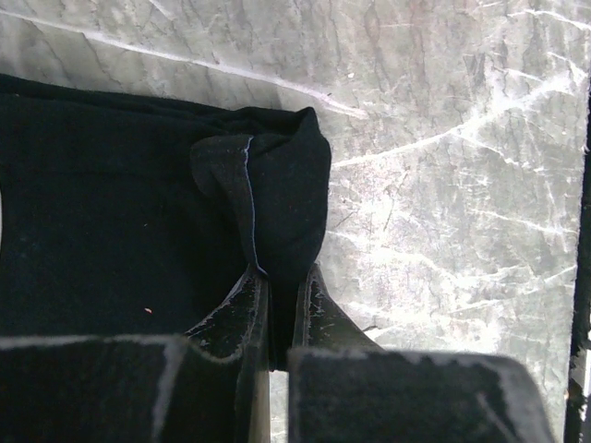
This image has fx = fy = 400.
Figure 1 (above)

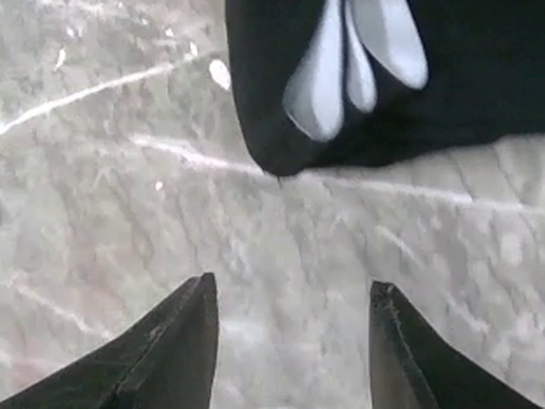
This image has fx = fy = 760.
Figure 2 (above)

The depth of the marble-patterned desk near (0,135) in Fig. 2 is 9.0 in.
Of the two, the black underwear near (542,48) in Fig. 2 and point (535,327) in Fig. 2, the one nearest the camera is the black underwear near (542,48) in Fig. 2.
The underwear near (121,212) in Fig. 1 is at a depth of 5.3 in.
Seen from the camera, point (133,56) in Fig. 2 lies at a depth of 8.6 in.
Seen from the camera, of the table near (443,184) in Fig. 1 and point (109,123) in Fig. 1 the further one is the table near (443,184) in Fig. 1.
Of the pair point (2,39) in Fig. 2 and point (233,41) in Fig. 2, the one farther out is point (2,39) in Fig. 2.
